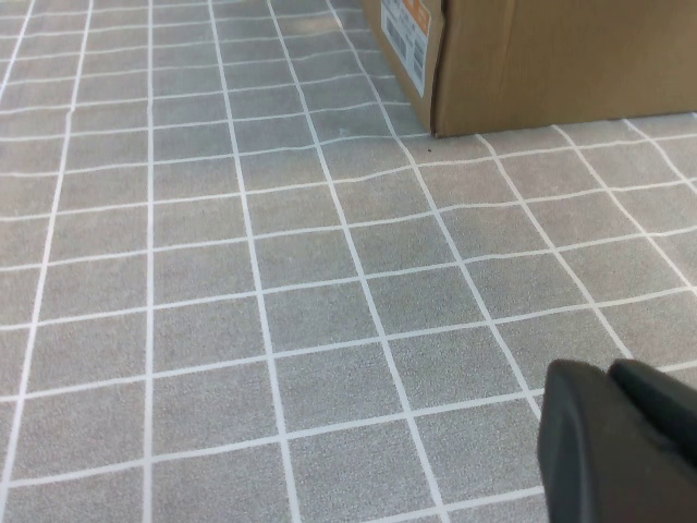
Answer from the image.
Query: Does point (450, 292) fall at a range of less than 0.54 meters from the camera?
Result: Yes
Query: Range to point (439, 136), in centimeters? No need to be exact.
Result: About 39 centimeters from the camera.
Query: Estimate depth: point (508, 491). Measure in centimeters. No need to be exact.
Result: I'd say 23 centimeters.
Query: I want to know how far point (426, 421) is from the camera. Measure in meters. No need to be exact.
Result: The camera is 0.25 meters from point (426, 421).
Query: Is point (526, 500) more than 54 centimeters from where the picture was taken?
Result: No
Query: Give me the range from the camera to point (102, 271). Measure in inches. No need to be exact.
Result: About 12 inches.
